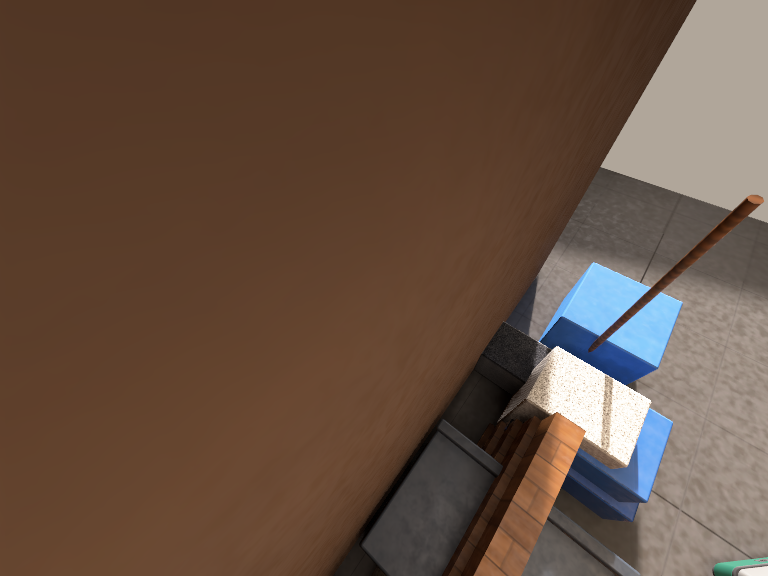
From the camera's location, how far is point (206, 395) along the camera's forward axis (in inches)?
5.95

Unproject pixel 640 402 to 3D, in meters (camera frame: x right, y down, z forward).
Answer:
(1.181, 0.527, 1.445)

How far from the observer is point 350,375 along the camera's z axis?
0.296m

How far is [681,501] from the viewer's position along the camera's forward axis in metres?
1.725

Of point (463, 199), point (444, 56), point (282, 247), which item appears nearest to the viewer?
point (282, 247)

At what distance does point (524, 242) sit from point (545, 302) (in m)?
1.884

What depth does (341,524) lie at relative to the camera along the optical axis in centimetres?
81.9

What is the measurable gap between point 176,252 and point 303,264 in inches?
2.41

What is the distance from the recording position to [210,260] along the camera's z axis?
0.115m

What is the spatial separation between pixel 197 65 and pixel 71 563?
20.8cm

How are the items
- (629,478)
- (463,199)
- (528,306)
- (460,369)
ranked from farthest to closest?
1. (528,306)
2. (629,478)
3. (460,369)
4. (463,199)

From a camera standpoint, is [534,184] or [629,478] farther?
[629,478]

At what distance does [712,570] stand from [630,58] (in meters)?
2.340

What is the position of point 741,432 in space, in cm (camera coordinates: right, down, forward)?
(214.9, 86.8, 188.6)

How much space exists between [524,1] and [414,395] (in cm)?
62.9

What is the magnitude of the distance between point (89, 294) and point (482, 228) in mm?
386

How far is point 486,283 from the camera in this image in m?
0.666

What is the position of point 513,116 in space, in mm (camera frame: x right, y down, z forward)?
(118, -156, 285)

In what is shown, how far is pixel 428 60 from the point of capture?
154 mm

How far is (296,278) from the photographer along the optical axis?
0.524ft

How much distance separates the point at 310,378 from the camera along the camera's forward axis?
0.759 feet

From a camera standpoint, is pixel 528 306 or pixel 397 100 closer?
pixel 397 100

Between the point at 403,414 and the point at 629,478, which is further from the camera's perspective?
the point at 629,478
